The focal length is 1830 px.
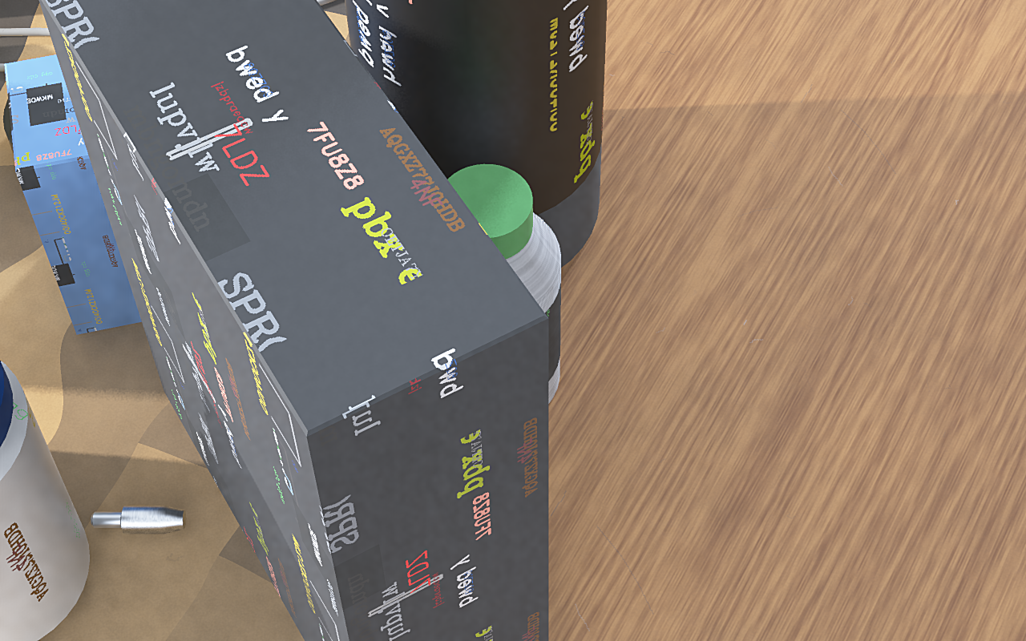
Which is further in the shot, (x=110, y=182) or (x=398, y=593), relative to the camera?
(x=110, y=182)

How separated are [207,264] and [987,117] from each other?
395 mm

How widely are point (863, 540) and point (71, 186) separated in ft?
0.95

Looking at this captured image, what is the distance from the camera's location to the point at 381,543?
0.47 metres

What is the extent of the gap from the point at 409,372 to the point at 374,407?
1.1cm

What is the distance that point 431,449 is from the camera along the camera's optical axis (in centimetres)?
44.5

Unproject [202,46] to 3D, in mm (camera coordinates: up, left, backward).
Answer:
(72, 81, -478)

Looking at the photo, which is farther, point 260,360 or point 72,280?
point 72,280

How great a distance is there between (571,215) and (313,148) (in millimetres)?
219

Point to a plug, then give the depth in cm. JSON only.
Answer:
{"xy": [142, 519], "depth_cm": 61.7}

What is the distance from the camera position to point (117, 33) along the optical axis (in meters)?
0.48

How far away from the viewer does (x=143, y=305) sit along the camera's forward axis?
0.59 metres

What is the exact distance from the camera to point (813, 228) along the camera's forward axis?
2.281 feet

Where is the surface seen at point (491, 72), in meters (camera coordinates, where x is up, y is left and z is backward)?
(0.079, 0.007, -0.582)

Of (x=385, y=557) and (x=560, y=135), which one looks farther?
(x=560, y=135)

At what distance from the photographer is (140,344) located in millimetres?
669

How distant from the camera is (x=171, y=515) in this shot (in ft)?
2.03

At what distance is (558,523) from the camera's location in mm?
625
